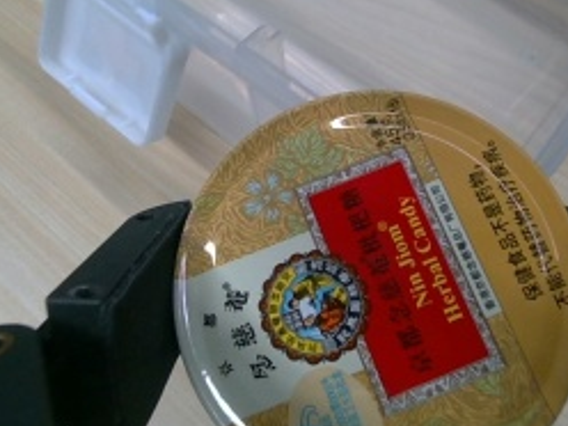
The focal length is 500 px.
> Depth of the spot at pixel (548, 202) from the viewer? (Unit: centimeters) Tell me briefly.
Somewhere near 7.1 cm.
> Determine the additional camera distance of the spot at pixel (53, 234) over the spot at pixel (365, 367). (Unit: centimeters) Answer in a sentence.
That's about 18.0 cm.
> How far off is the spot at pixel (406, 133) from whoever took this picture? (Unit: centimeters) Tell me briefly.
Estimated at 7.5 cm.
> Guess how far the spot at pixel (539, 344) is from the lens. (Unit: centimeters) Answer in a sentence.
I'd say 6.8 cm.
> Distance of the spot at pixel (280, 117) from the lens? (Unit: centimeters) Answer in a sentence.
Its depth is about 7.8 cm.
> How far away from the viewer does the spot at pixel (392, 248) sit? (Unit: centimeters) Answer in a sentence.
The spot at pixel (392, 248) sits about 7.2 cm away.
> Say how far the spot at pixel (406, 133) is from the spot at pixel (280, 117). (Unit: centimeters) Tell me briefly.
Roughly 2.0 cm.
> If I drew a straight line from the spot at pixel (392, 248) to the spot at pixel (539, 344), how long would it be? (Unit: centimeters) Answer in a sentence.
That's roughly 2.4 cm.
